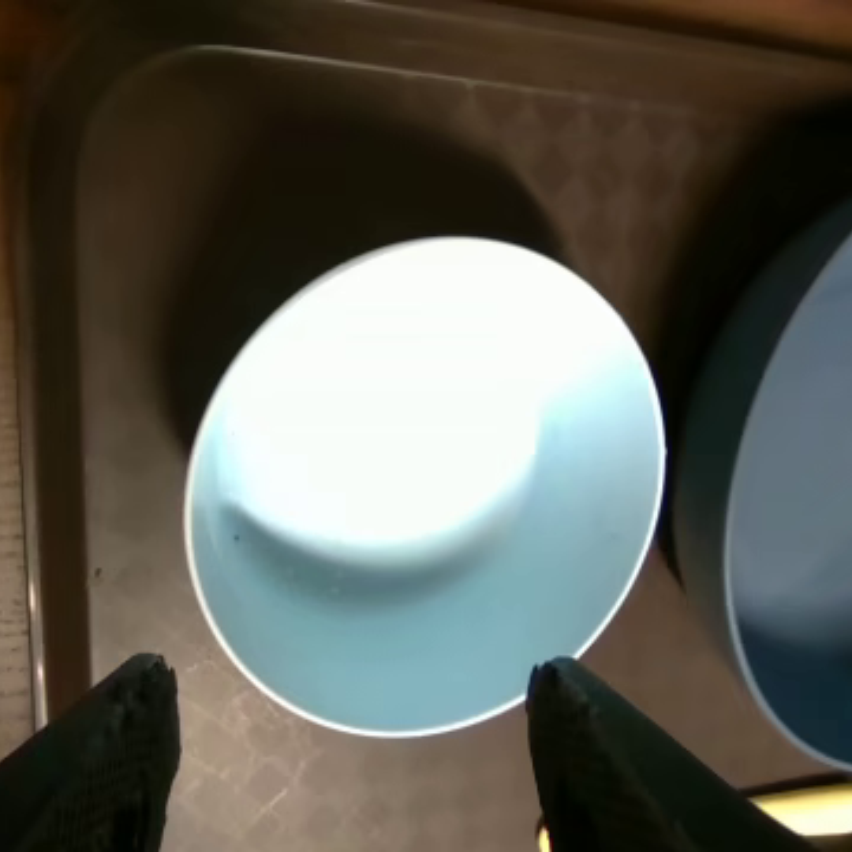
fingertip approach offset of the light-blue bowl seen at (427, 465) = 5.0 inches
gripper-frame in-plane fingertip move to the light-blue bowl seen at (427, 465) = Right 0.9 inches; down 1.4 inches
